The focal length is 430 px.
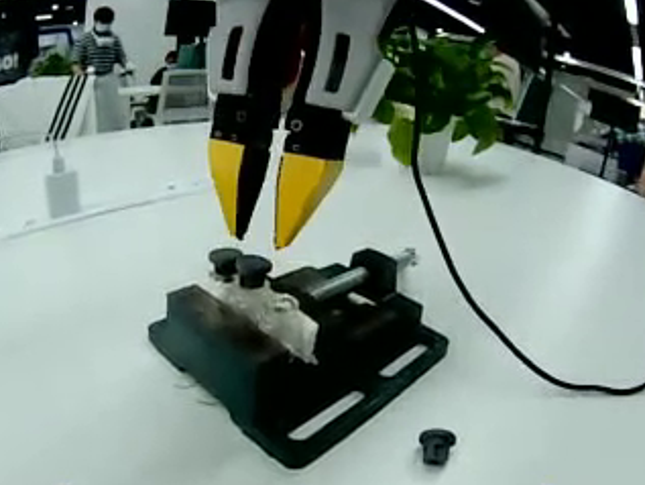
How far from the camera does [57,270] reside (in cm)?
32.4

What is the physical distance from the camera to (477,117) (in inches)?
30.07

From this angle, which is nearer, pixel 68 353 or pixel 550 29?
pixel 68 353

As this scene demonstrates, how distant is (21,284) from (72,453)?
0.201m

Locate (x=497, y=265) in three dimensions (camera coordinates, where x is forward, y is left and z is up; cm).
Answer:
(44.6, -19.2, -2.1)

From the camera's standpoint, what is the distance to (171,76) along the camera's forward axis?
10.117 feet

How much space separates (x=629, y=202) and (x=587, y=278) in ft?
3.380

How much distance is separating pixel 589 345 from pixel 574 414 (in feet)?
0.360

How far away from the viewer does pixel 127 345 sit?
24.5 cm

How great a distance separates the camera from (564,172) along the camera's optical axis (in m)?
1.401

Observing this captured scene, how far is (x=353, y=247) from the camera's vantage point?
0.433m

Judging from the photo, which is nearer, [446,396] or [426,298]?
[446,396]

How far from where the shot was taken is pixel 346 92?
0.170m

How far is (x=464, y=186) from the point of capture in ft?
2.632

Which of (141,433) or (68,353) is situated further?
(68,353)

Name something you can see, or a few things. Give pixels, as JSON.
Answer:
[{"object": "clear glass vials", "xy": [251, 310]}]

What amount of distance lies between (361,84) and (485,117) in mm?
688

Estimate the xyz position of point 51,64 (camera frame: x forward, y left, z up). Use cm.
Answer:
(255.5, 194.9, 142.1)
